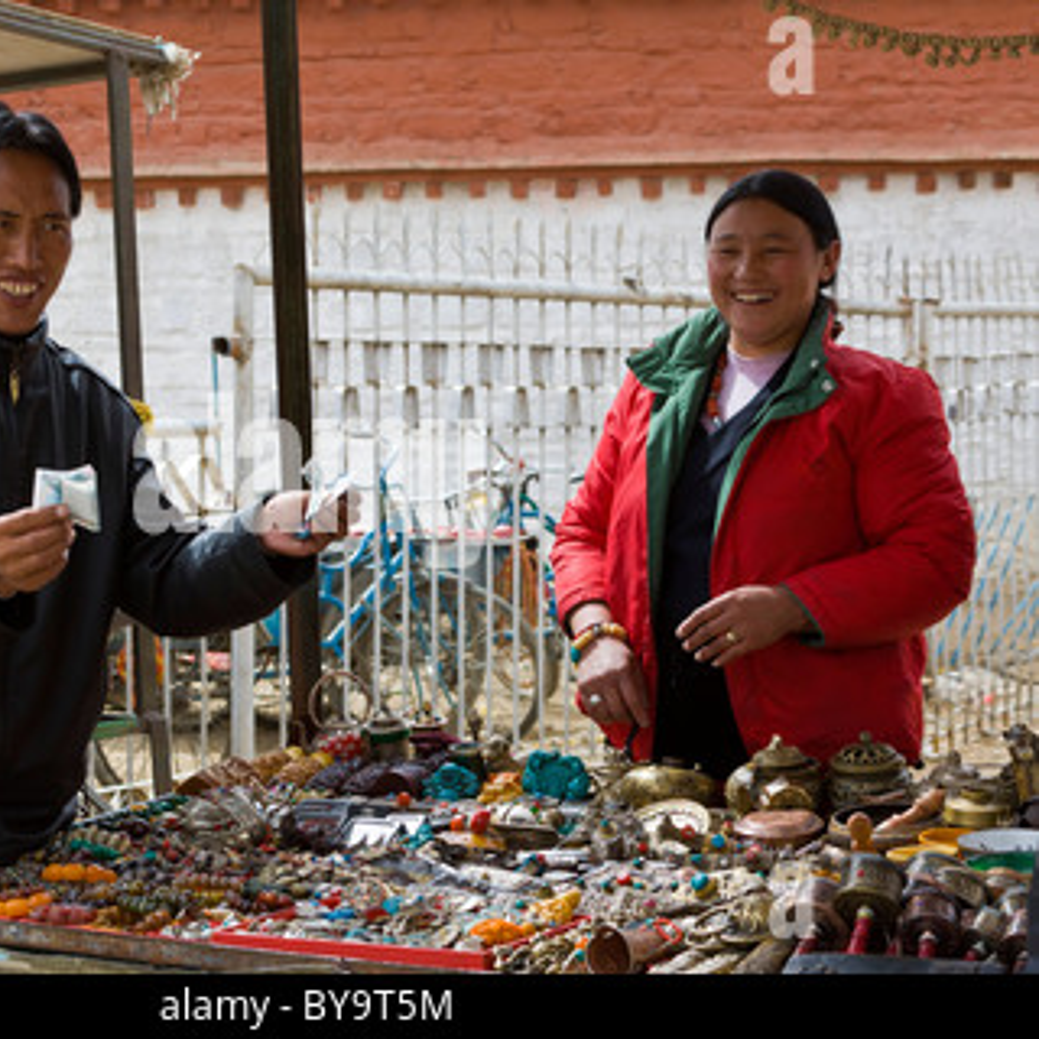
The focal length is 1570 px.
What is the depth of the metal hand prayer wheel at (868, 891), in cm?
185.2
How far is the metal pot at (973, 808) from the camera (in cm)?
233.6
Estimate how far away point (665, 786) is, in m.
2.607
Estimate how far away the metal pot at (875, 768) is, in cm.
253.3
